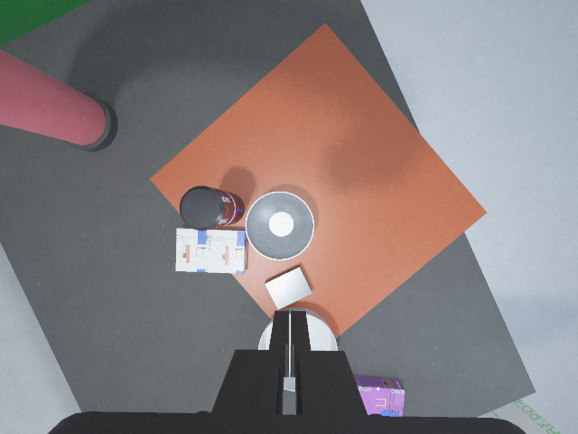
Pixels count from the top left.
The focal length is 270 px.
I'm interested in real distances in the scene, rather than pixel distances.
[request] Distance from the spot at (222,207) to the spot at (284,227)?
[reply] 14.9 centimeters
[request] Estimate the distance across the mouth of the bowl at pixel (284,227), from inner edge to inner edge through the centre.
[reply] 9.9 centimeters
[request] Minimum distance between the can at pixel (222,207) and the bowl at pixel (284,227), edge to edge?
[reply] 1.4 centimeters
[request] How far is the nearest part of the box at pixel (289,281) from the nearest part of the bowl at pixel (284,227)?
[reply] 2.8 centimeters
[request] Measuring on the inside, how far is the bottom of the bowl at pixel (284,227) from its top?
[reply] 4.8 centimeters
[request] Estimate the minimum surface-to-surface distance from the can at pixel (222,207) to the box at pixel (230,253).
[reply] 0.7 centimeters
